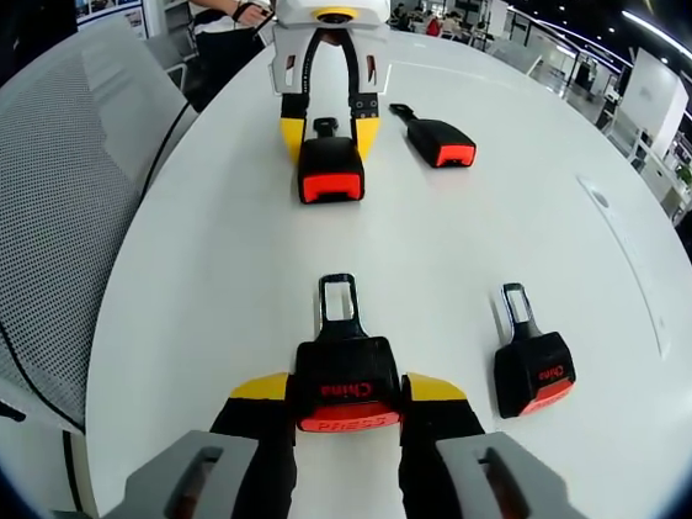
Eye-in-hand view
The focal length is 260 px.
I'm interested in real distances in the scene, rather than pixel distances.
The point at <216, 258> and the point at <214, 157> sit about 146 millimetres from each other.
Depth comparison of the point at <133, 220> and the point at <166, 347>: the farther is the point at <133, 220>.
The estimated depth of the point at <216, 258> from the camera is 173 millimetres.
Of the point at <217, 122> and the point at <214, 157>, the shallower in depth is the point at <214, 157>.
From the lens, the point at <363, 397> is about 105 millimetres away.
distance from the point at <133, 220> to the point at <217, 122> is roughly 191 millimetres
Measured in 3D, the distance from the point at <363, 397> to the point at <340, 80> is 486 millimetres.
